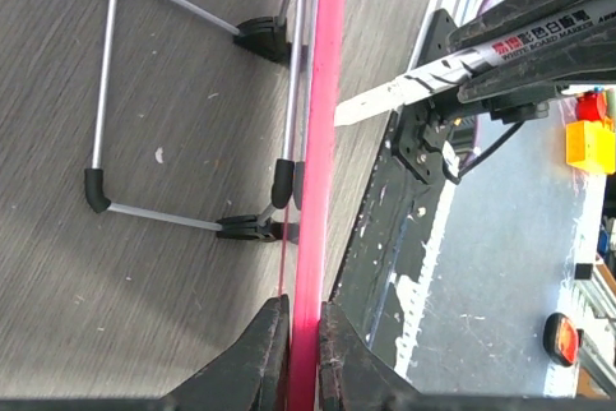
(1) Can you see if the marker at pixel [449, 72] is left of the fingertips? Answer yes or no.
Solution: No
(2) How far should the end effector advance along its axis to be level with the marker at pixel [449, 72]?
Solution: 7.6 centimeters
